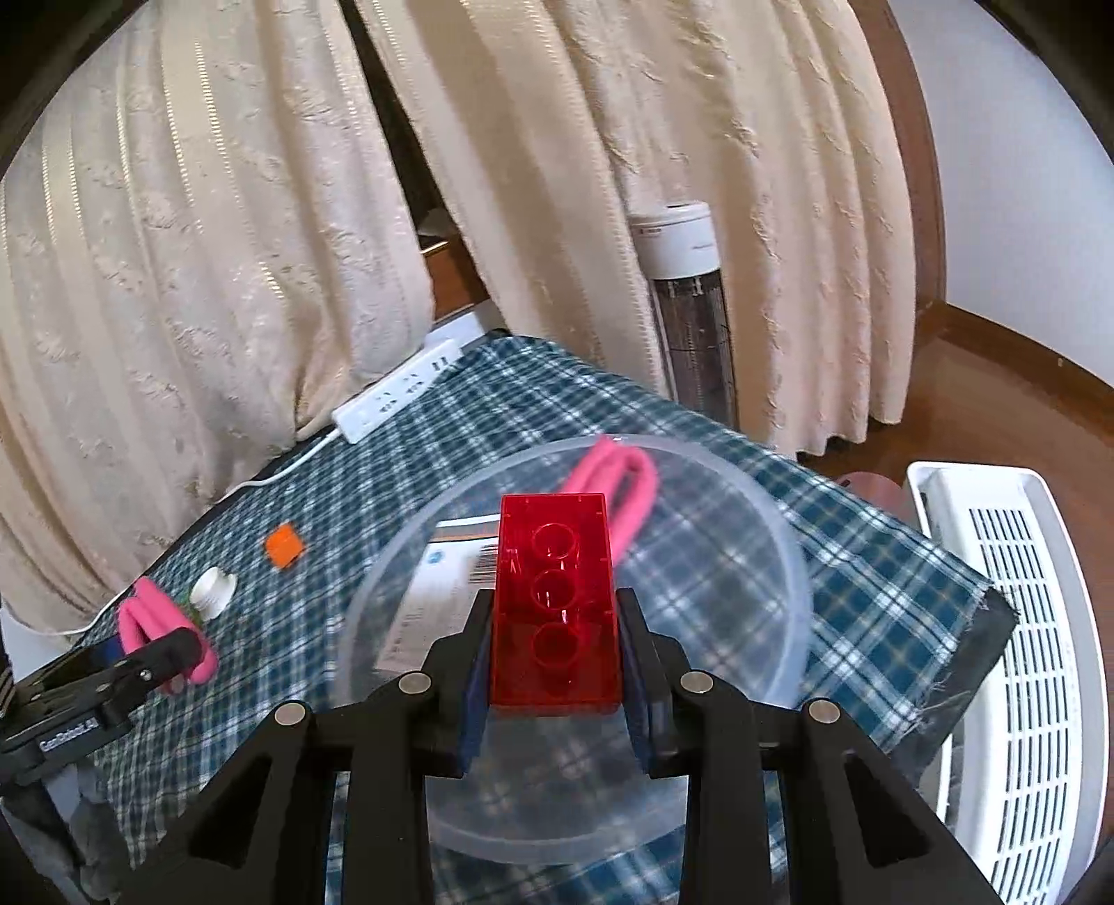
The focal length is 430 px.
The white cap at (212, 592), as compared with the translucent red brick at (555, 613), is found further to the left in the image.
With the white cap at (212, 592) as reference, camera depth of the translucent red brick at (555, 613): closer.
